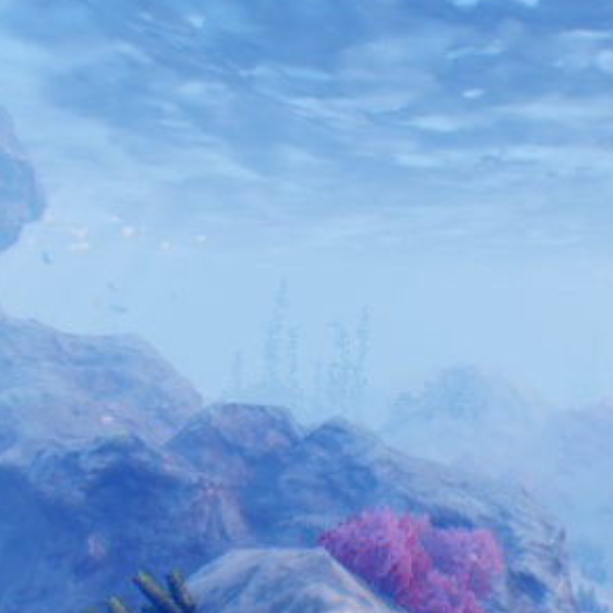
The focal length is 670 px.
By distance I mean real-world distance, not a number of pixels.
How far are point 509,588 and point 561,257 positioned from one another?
144 feet

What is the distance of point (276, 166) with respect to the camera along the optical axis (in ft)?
96.4

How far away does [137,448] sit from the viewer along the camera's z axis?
10.4 meters

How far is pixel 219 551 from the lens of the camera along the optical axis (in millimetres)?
9673

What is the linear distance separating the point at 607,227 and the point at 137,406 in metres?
30.0

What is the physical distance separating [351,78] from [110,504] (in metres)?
13.3

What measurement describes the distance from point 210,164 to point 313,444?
19761 mm

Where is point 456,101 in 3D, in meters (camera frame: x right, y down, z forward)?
(4.57, -5.97, 19.90)

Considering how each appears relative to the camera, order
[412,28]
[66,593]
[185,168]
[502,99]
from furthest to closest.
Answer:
1. [185,168]
2. [502,99]
3. [412,28]
4. [66,593]

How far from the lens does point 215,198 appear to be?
3715cm

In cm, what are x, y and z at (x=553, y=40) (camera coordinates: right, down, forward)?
(584, -614, 1551)

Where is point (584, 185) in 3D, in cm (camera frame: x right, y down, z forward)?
(1209, -513, 2799)

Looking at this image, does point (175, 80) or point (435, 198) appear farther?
point (435, 198)

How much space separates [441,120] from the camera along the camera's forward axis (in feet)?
71.1

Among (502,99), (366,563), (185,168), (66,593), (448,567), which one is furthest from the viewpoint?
(185,168)

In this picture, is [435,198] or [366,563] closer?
[366,563]

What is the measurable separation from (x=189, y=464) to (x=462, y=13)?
36.2 ft

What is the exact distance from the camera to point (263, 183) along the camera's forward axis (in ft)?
107

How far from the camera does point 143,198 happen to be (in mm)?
38736

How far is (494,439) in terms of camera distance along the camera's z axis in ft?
85.2

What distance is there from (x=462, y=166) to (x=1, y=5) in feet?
54.2

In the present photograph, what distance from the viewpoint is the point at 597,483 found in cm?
2314
